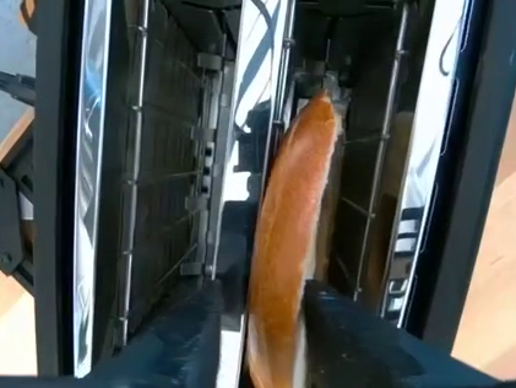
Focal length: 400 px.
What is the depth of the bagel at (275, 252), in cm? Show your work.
Physical size ~ 1.5 cm
Edge pixels: (252, 249), (312, 257)
Apparent size = sqrt((312 - 252)**2 + (257 - 249)**2) = 61 px
Depth = focal length * physical size / apparent size = 400 * 1.5 / 61 = 9.8 cm
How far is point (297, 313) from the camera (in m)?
0.099
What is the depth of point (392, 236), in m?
0.105
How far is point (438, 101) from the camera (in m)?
0.098
